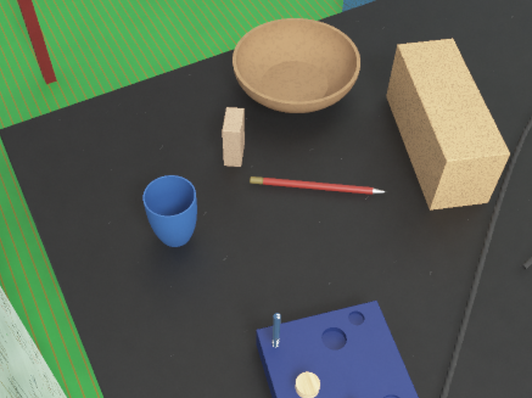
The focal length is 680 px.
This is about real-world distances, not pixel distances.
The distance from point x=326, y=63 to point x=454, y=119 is 20 centimetres.
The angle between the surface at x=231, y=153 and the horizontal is 90 degrees.
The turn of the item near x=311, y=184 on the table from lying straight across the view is 6 degrees.
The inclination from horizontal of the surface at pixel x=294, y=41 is 45 degrees.
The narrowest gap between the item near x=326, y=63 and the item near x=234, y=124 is 4 centimetres.
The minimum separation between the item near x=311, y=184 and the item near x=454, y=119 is 4 centimetres.
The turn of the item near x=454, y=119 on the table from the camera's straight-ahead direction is 10 degrees.
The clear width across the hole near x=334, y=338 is 2 centimetres.
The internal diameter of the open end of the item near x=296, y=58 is 13 centimetres.
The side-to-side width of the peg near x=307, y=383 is 2 centimetres.
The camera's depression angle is 52 degrees.
